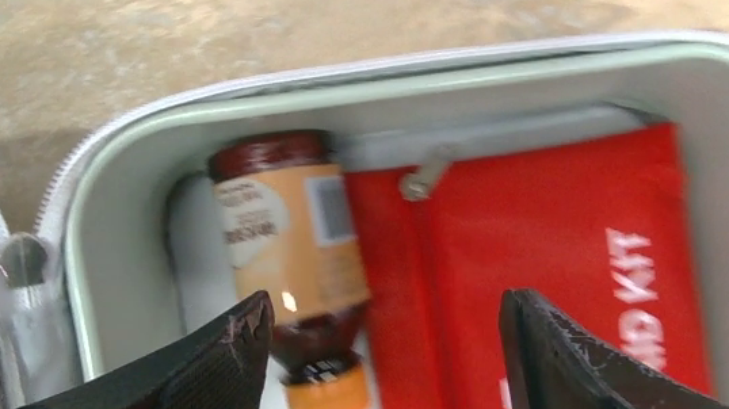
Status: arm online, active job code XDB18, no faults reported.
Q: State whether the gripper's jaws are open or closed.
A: open
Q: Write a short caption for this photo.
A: Gripper reaching into a packed case
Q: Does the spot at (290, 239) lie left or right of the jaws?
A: left
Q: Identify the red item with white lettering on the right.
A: a red zip pouch
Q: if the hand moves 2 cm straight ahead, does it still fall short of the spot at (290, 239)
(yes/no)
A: Yes
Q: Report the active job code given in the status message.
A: The active job code is XDB18.
